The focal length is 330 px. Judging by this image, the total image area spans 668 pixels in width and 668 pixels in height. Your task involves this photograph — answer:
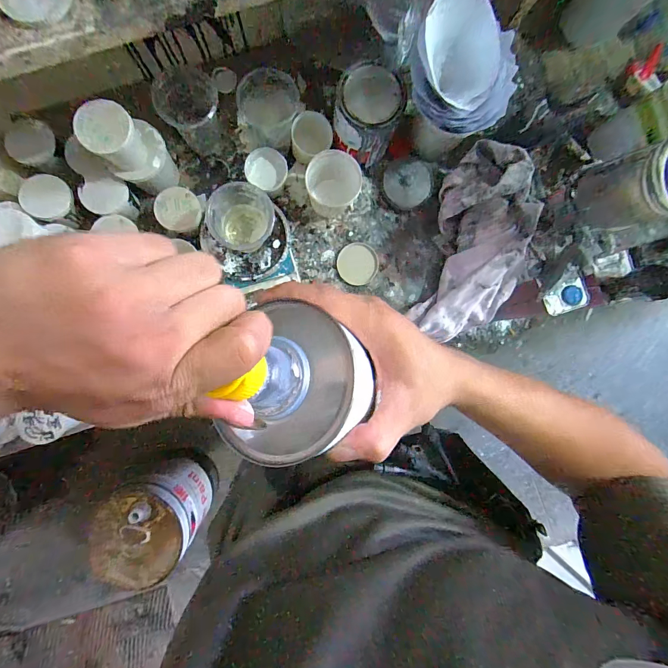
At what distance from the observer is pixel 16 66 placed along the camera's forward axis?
1.128ft

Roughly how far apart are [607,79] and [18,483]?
2.121 meters

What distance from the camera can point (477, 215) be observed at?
58.0 centimetres

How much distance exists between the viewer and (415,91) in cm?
47.0

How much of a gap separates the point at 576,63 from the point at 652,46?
0.453ft

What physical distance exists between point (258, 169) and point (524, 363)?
1374mm

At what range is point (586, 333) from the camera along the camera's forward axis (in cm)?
148.5

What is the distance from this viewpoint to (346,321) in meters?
0.216

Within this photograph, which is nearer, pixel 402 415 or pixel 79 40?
pixel 402 415

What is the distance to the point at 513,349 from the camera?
142.9 centimetres

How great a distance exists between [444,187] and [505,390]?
18.43 inches

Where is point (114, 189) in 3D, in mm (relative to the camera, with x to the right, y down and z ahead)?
(-352, -233, 525)

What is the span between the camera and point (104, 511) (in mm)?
925

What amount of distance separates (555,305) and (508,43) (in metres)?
0.600

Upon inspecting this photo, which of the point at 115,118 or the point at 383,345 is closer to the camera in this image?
the point at 383,345

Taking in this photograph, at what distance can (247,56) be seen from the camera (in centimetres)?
49.3

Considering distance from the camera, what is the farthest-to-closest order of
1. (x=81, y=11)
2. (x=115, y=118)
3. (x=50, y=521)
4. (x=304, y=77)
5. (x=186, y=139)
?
(x=50, y=521), (x=186, y=139), (x=304, y=77), (x=115, y=118), (x=81, y=11)

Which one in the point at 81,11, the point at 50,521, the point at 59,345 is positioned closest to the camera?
the point at 59,345

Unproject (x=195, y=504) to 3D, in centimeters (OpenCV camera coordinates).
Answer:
(-43.0, 52.9, 103.8)

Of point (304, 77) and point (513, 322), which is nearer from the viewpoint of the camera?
point (304, 77)

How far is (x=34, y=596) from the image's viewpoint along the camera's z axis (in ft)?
4.149

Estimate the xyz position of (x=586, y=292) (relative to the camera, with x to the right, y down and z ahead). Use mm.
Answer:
(620, -104, 837)

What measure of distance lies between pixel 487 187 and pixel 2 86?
74.9 cm
